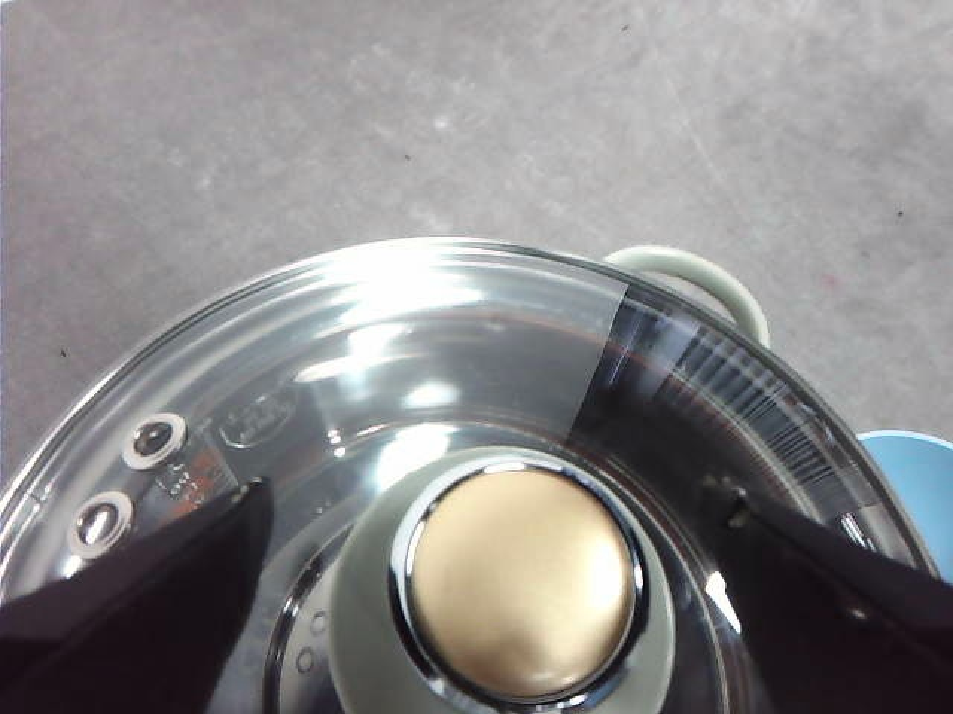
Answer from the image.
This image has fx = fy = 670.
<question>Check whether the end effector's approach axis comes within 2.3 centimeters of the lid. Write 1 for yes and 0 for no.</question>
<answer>0</answer>
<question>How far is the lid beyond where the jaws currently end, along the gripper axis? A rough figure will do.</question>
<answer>12 centimeters along the approach axis.</answer>
